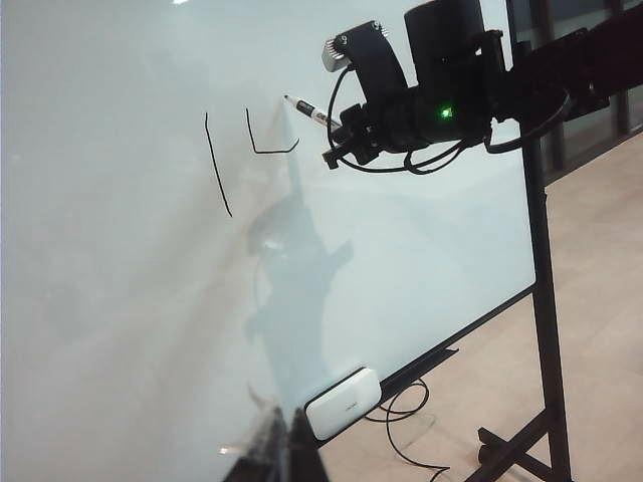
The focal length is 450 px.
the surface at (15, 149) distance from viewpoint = 46 cm
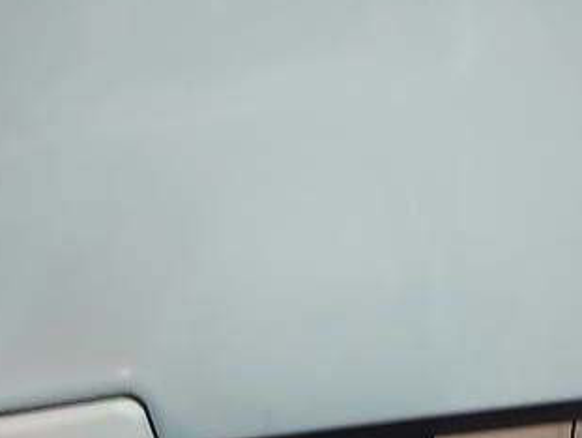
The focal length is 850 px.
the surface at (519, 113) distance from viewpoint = 43 cm
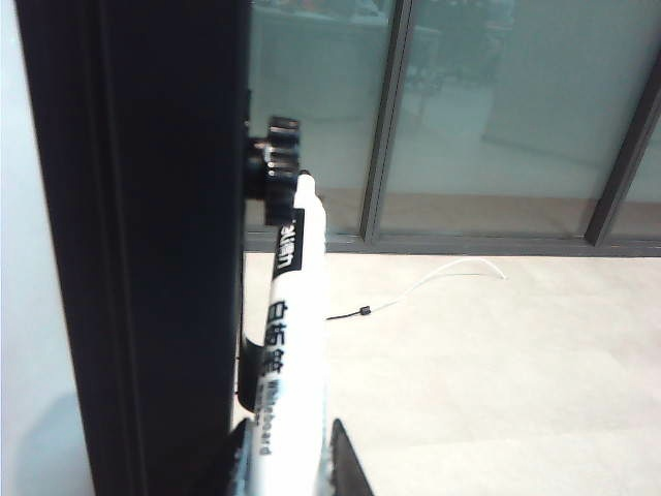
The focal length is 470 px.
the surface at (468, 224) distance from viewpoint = 190 cm
